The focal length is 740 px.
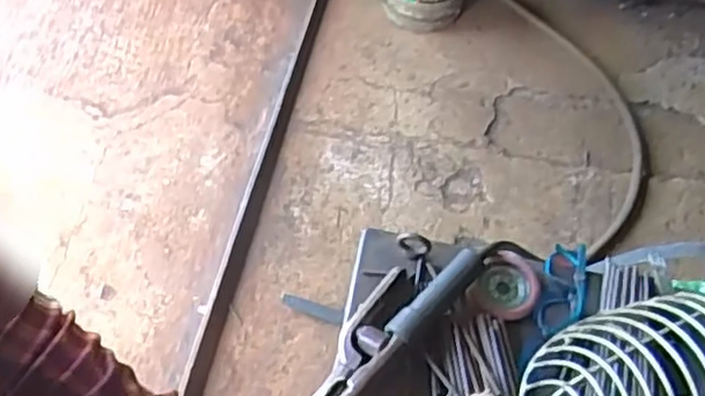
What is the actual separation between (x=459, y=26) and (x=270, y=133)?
0.526 metres

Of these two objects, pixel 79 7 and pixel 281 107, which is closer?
pixel 281 107

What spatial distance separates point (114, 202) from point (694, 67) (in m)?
1.320

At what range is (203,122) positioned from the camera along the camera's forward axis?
5.262ft

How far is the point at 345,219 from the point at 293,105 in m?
0.306

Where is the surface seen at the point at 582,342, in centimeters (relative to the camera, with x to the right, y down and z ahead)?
(22.7, 14.2, 74.3)

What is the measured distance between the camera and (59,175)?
1623mm

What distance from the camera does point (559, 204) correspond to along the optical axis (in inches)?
59.18

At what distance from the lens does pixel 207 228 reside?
1.479 metres

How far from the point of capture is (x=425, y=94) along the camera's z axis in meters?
1.658

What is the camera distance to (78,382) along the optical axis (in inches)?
12.16

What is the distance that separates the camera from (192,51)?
177.4 cm

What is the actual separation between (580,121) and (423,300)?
3.171ft

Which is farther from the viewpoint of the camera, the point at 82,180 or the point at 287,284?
the point at 82,180

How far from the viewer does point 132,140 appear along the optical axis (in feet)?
5.364

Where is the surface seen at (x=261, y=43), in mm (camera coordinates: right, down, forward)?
(-216, -365, 1733)

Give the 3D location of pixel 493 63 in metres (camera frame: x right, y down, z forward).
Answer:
(0.319, -0.306, 1.683)

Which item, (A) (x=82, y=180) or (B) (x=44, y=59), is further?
(B) (x=44, y=59)

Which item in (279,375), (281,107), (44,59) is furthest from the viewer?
(44,59)

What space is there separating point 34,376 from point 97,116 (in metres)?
1.490

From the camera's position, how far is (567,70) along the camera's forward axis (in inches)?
66.57

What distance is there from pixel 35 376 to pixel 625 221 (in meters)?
1.365

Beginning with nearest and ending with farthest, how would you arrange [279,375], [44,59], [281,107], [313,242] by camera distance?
[279,375] → [313,242] → [281,107] → [44,59]
